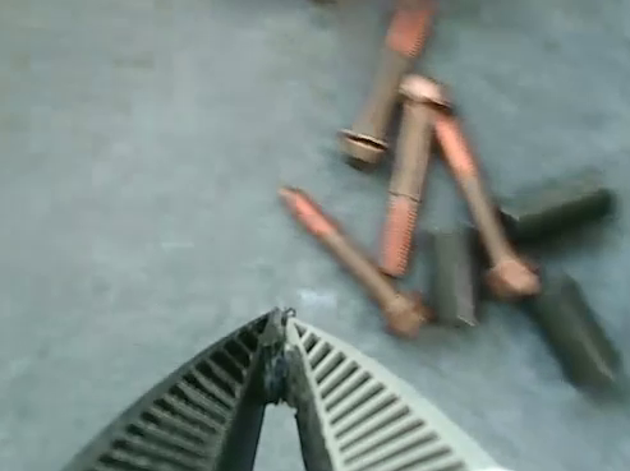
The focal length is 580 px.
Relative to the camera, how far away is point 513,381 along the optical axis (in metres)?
0.202

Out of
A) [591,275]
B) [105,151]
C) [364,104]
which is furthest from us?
[105,151]

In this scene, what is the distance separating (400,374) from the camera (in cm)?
21.3

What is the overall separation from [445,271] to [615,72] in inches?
3.77

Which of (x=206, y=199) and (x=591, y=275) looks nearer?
(x=591, y=275)

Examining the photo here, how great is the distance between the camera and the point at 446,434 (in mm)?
88

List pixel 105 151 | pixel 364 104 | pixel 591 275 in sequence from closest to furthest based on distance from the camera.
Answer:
pixel 591 275 → pixel 364 104 → pixel 105 151

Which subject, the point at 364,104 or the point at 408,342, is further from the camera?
the point at 364,104

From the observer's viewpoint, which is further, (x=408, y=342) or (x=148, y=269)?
(x=148, y=269)

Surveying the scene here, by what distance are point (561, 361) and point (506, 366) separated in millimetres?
18

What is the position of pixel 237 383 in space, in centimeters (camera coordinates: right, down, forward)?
(-1.4, 2.7, 10.6)

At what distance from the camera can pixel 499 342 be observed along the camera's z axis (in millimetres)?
205

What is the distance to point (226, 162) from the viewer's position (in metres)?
0.248

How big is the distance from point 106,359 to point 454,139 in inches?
6.70

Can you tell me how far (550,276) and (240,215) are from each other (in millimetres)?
122

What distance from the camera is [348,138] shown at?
0.223 metres

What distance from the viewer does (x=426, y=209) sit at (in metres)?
0.220

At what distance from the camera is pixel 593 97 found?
0.210m

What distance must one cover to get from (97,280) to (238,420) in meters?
0.179

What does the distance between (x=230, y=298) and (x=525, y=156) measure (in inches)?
5.01

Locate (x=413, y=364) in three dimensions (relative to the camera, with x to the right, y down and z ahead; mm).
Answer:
(36, 48, 212)

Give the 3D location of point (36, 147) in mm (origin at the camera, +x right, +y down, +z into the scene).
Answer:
(-134, -43, 280)

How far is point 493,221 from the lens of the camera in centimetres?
20.3
